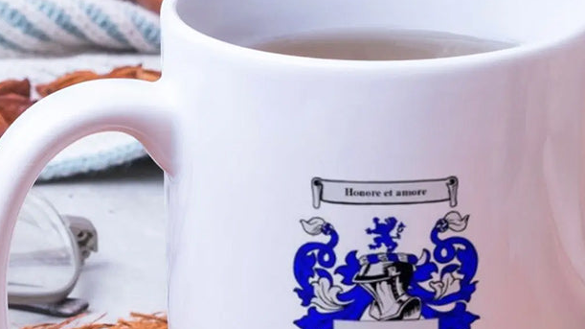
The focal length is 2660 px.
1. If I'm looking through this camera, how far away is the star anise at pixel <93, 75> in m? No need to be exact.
0.61 meters, roughly.
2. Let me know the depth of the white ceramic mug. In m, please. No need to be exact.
Estimated at 0.42 meters.
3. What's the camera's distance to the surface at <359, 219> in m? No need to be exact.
Approximately 0.42 meters.
